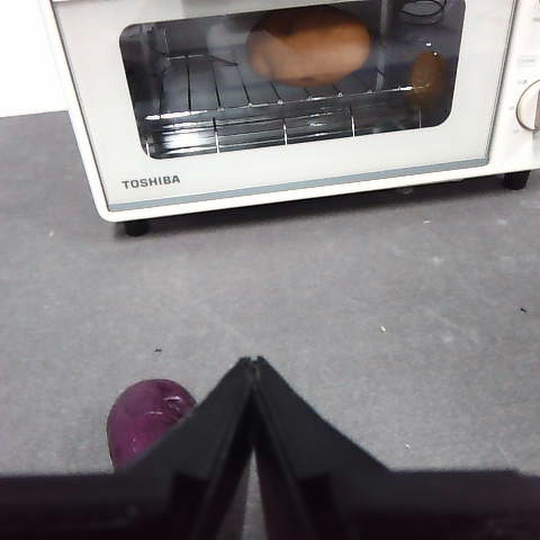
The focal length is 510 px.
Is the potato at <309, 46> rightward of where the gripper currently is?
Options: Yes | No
Yes

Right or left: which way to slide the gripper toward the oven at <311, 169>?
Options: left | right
right

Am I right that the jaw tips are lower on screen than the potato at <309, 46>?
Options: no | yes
yes

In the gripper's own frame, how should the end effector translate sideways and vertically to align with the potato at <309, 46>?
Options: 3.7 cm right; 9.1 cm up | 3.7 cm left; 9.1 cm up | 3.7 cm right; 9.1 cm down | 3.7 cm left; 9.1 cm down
3.7 cm right; 9.1 cm up

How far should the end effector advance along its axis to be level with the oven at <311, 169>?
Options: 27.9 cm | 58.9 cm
27.9 cm

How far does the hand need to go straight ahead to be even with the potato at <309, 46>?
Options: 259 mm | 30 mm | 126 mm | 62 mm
259 mm

